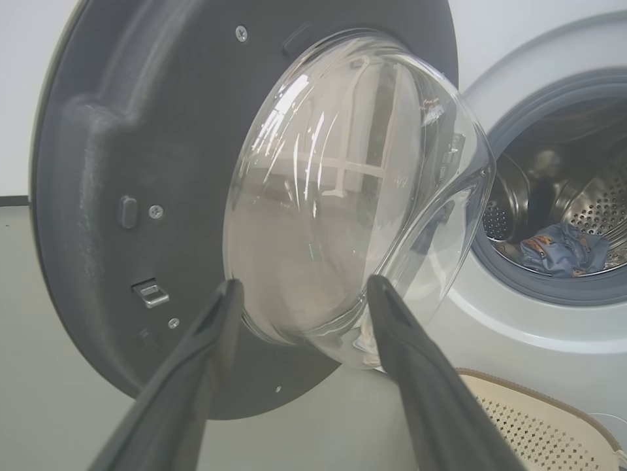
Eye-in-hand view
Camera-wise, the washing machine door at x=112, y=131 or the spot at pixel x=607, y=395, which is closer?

the washing machine door at x=112, y=131

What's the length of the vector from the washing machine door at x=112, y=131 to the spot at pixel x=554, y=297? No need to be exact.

610 mm

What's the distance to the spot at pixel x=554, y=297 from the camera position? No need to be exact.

493 mm

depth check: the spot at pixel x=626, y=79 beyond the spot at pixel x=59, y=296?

yep

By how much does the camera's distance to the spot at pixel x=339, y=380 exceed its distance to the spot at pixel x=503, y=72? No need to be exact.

250 mm

